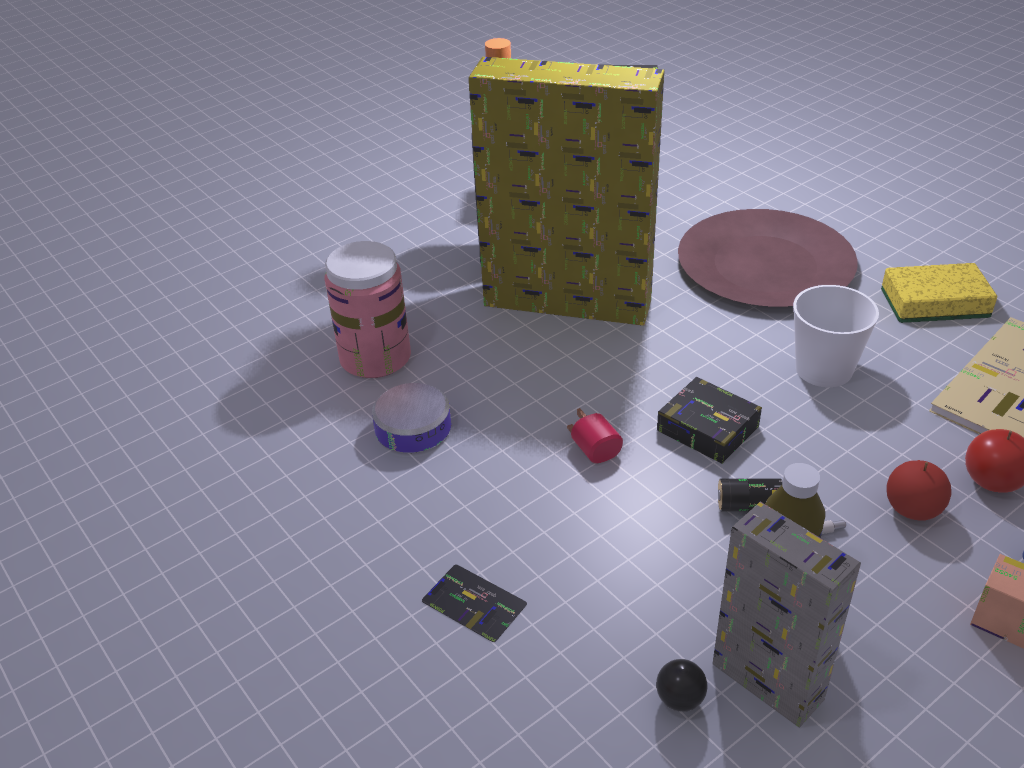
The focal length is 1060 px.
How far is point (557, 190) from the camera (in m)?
1.220
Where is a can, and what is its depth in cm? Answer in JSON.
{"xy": [411, 418], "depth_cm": 114.6}
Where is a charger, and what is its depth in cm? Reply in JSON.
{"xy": [596, 437], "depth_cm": 111.3}
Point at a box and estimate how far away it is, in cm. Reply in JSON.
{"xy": [782, 611], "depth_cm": 82.5}
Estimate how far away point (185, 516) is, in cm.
109.6
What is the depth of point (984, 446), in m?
1.055
